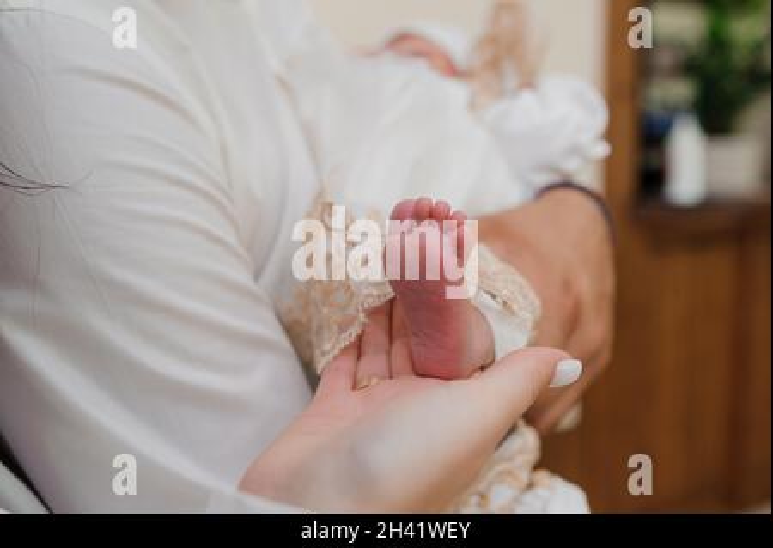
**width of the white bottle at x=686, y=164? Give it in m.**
~0.07 metres.

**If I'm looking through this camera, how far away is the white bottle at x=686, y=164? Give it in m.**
~2.20 metres.

